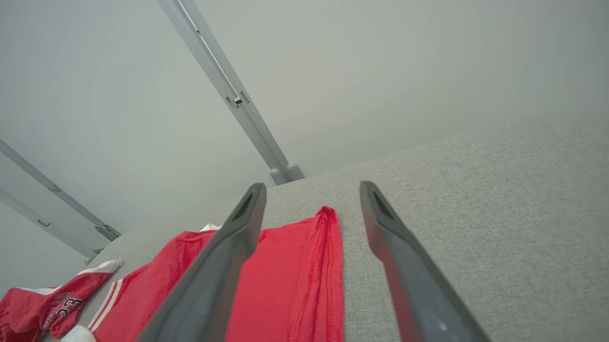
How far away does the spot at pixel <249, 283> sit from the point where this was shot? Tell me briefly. The distance between the lens and the spot at pixel <249, 283> is 29.4 centimeters.
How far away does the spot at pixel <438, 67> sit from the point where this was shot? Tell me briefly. The distance between the lens and the spot at pixel <438, 67> is 54.4 centimeters.
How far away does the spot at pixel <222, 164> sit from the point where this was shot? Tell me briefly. The distance between the lens and the spot at pixel <222, 164> is 82.0 centimeters.
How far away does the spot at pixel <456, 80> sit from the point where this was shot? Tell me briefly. The distance between the lens and the spot at pixel <456, 80> is 55.5 centimeters.
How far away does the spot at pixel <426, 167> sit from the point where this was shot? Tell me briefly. The distance between the lens and the spot at pixel <426, 167> is 33.3 centimeters.
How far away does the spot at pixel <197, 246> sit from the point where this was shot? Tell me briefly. The distance between the lens and the spot at pixel <197, 246> is 32.6 centimeters.
